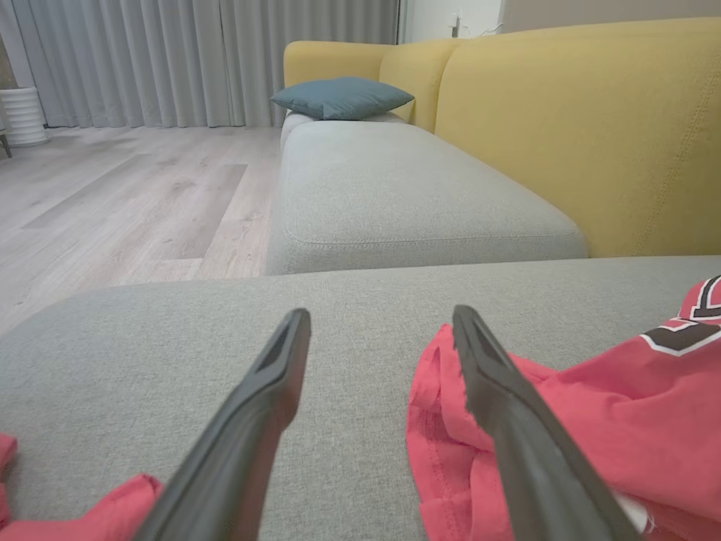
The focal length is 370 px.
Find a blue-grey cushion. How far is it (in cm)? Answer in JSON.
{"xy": [341, 97], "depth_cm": 151.5}
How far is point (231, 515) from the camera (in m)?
0.056
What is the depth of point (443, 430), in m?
0.216
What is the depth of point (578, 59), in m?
0.725
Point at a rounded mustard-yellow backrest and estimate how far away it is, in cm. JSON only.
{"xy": [613, 135], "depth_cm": 63.7}
